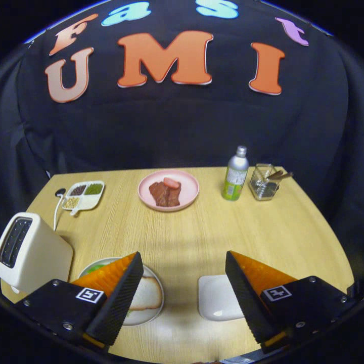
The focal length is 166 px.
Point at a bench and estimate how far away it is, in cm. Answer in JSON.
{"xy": [180, 237], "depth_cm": 40.9}
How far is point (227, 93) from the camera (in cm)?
53.2
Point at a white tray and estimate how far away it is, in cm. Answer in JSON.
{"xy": [218, 298], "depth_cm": 26.6}
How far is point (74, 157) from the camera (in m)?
0.777
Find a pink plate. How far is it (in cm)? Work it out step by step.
Position in the image: (187, 194)
Endpoints: (137, 190), (198, 190)
Apparent span = 198 − 137 = 61 px
Real span ≈ 20.4 cm
Distance = focal length × real span / apparent span = 166 × 20.4 / 61 = 55.5 cm
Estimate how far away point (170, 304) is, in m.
0.258
